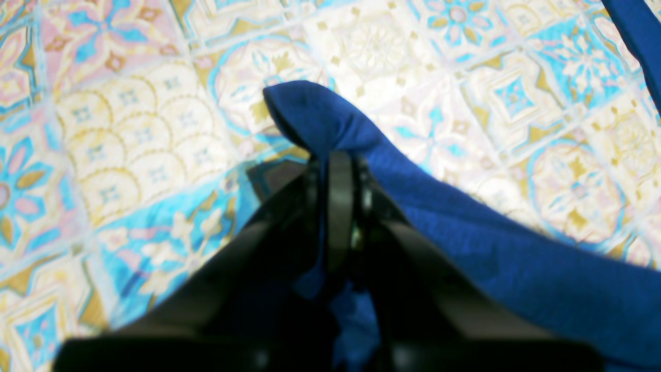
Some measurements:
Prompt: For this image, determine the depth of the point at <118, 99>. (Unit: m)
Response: 0.18 m

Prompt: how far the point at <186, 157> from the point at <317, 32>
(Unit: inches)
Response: 5 in

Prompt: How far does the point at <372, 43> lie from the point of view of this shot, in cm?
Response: 22 cm

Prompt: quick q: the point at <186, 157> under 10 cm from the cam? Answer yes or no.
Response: no

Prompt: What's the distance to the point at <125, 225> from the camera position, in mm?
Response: 166 mm

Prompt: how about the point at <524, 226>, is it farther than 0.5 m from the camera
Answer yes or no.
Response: no

